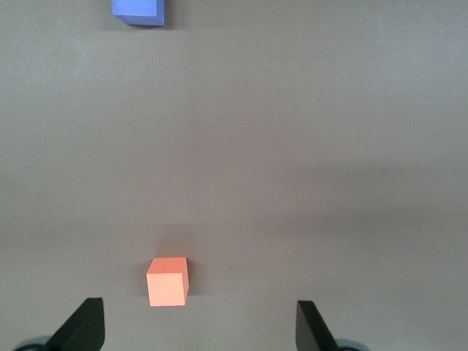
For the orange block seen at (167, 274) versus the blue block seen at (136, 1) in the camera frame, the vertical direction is down.
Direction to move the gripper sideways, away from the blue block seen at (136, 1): right.
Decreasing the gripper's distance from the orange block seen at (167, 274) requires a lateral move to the left.
